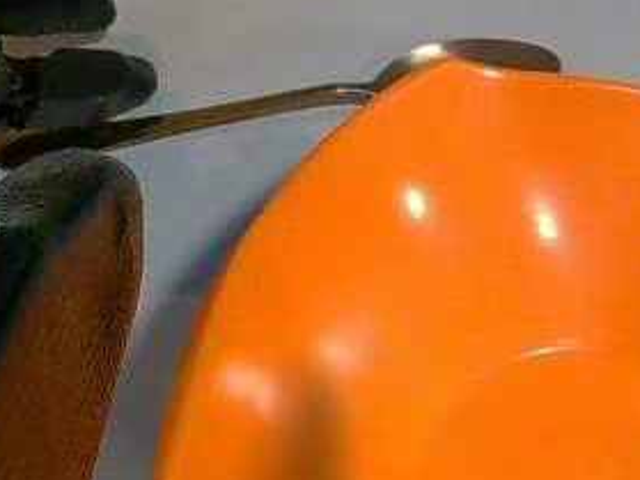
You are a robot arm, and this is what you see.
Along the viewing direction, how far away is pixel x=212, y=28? around 328 millimeters
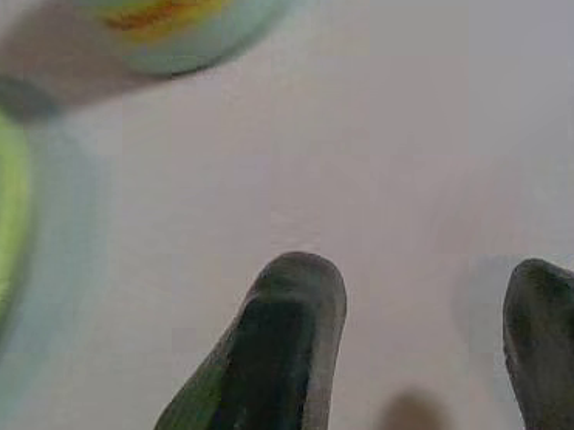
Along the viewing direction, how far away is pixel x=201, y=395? around 69 millimeters
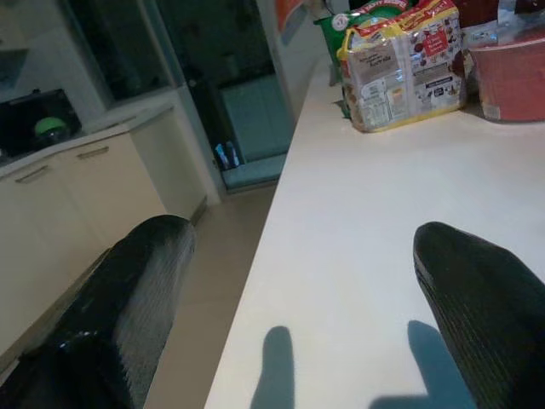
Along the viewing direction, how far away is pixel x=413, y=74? around 420 millimeters
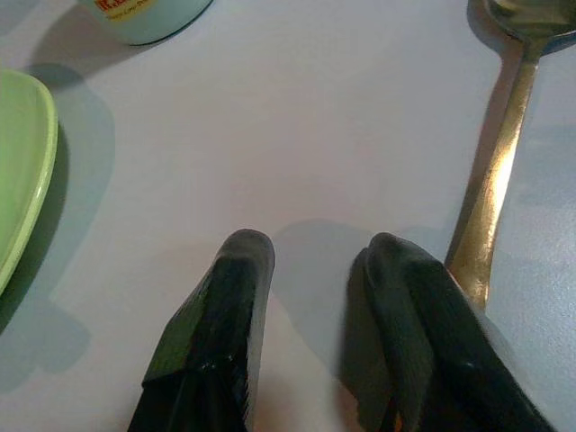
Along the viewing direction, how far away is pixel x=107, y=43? around 183 millimeters
